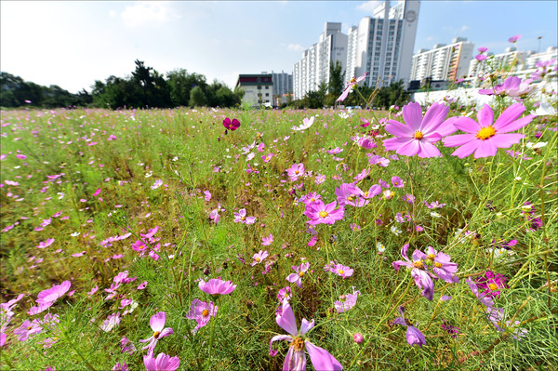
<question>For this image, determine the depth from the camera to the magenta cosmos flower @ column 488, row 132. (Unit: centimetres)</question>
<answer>20.9 centimetres</answer>
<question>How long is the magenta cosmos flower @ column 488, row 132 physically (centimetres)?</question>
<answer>7.5 centimetres</answer>
